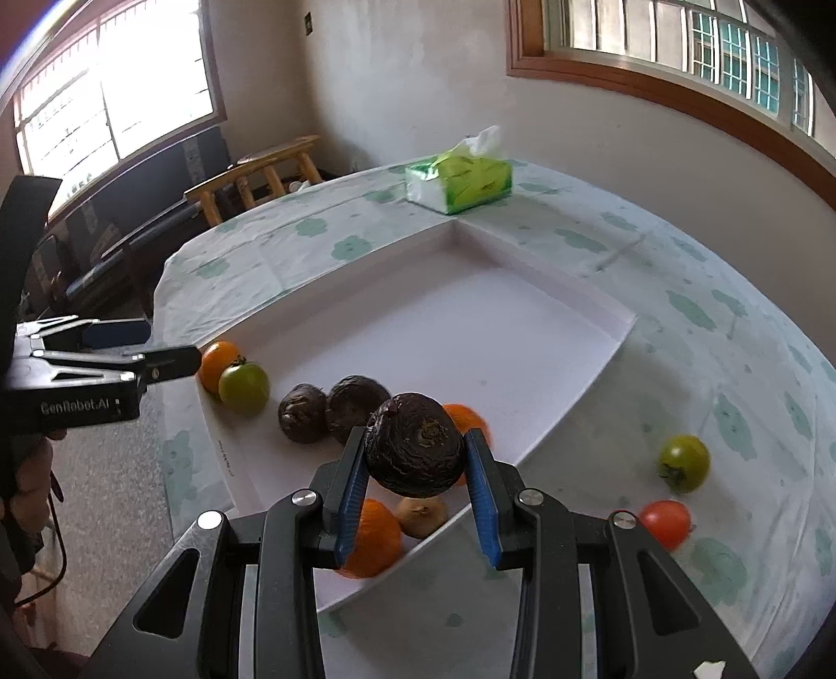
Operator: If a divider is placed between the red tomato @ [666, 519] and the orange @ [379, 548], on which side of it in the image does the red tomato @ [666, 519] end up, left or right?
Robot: Right
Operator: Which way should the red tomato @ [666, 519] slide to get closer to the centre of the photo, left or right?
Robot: Left
